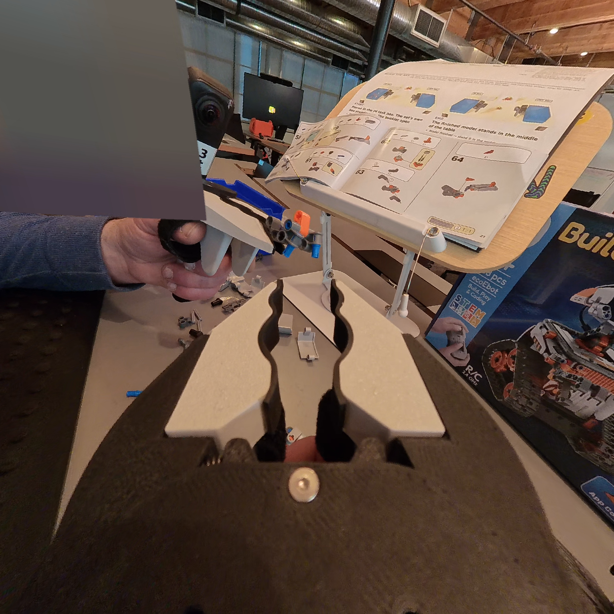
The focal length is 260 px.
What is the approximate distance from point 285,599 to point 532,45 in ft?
24.805

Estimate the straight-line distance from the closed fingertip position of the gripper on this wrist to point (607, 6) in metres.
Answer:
6.553

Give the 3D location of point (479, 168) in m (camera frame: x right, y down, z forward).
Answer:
(0.190, -0.153, 0.283)

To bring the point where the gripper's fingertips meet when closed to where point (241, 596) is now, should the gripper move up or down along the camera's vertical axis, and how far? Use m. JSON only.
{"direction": "down", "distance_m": 0.057}

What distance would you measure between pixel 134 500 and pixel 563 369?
14.05 inches

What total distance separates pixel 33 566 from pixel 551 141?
53.3 centimetres

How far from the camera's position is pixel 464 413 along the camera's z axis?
67mm

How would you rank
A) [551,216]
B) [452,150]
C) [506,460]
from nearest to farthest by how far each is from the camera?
[506,460], [551,216], [452,150]

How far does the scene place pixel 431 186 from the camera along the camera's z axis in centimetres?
29.5

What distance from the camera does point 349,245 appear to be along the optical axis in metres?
0.705

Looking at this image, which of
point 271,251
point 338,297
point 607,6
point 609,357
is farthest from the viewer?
point 607,6

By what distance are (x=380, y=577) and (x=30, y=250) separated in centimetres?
38.2

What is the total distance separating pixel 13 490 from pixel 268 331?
21.2cm

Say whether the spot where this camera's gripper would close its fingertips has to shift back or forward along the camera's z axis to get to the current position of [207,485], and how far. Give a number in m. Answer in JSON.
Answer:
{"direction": "back", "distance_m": 0.103}

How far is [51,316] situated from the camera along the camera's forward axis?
0.281 m

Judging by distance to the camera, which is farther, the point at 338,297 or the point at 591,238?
the point at 591,238

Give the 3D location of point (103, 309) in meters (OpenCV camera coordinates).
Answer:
(-0.261, 0.003, 0.330)

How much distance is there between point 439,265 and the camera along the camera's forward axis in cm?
252.3

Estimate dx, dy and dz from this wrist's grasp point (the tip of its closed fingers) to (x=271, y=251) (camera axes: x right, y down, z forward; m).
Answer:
(-0.024, -0.023, 0.022)

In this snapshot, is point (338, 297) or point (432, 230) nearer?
point (338, 297)

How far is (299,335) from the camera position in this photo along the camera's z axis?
13.74 inches

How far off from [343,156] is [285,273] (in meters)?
0.229

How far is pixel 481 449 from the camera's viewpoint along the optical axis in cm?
5.9

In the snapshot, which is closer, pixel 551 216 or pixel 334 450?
pixel 334 450

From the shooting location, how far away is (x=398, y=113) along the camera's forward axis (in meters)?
0.361

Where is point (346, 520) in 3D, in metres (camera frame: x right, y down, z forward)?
(0.007, 0.037, 0.045)

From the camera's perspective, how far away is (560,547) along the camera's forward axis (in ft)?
0.562
